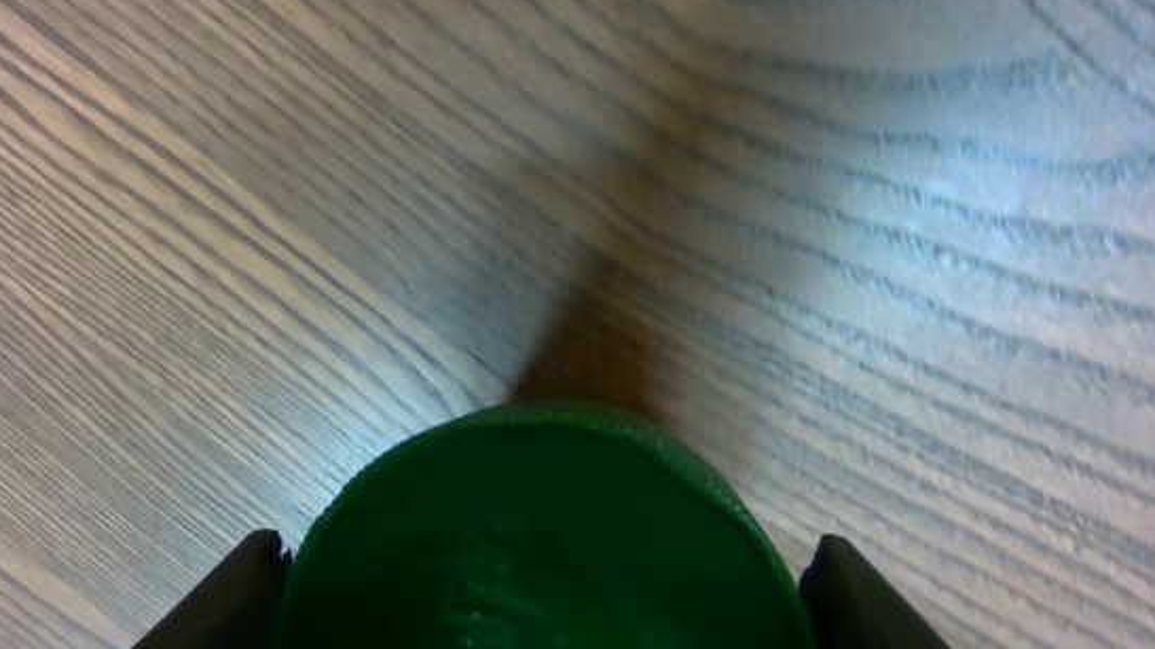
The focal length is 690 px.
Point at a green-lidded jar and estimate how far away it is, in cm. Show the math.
Pixel: (540, 576)
Opposite edges: (295, 561), (779, 561)
Size in pixels = 779 - 295 = 484 px
Real size ≈ 5.6 cm
Depth = focal length × real size / size in pixels = 690 × 5.6 / 484 = 8.0 cm
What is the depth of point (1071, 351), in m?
0.138
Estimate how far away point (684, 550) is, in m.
0.077
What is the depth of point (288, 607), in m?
0.082
